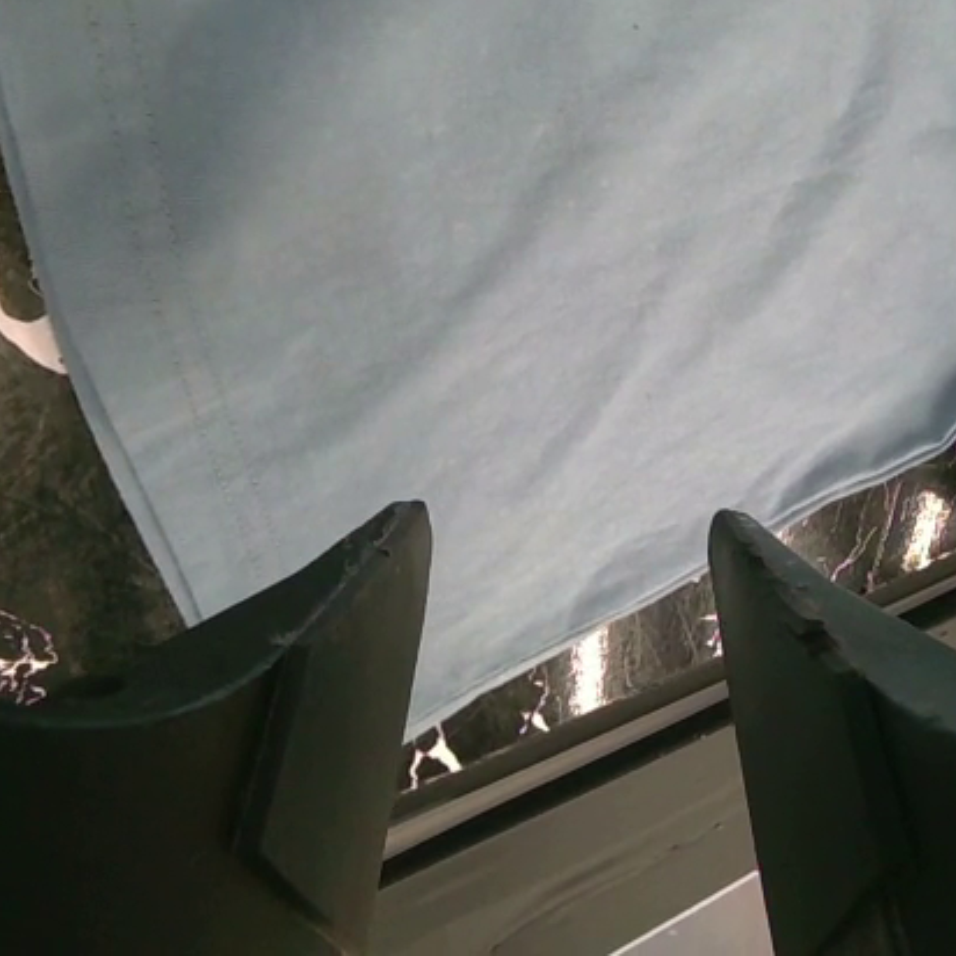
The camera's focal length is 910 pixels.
Q: In the direction the gripper is pointing, how far off is the cloth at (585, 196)? A rough figure will do. Reply in plain English.
A: Depth-wise, along the approach, the cloth lies in front of the fingers by 0.11 m.
